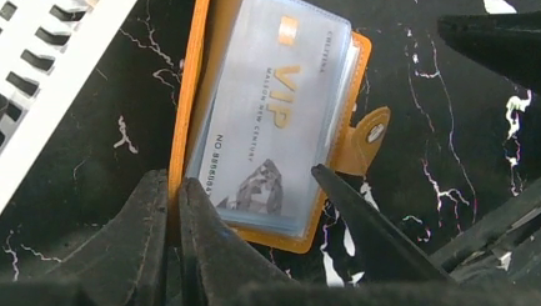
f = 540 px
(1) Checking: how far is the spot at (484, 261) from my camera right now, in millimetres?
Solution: 339 mm
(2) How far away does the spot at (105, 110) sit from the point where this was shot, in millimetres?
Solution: 202 mm
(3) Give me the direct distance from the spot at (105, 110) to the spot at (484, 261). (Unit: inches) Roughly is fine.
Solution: 10 in
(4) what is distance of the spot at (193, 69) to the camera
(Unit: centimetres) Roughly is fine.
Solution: 14 cm
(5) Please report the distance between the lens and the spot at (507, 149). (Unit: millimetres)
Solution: 330 mm
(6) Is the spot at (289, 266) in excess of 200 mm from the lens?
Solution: Yes
